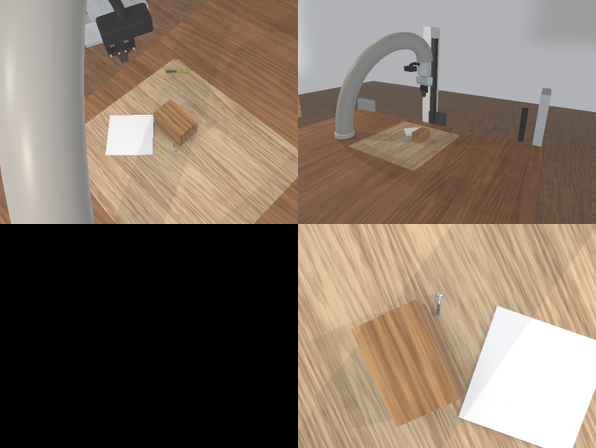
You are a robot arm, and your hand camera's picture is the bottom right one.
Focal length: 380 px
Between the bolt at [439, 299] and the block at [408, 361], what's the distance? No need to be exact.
Somewhere around 65 mm.

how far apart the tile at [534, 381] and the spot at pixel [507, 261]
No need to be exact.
approx 103 mm

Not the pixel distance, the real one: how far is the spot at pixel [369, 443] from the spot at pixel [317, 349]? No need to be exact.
94 mm or so.

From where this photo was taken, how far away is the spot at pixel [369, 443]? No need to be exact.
About 332 mm from the camera.

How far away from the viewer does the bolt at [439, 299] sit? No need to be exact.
That's 319 mm.

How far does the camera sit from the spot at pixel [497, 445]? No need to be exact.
316 mm from the camera.

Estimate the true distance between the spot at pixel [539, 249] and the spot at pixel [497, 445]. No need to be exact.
Roughly 169 mm in a straight line.

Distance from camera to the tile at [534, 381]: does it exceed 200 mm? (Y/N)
Y

